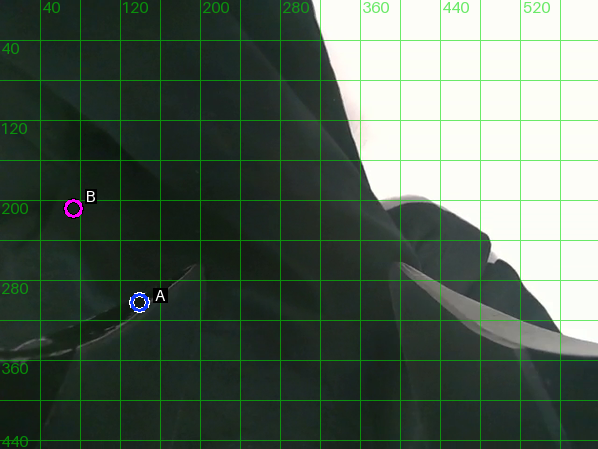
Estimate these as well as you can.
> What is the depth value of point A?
Roughly 104 mm
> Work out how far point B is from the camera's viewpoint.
Roughly 151 mm
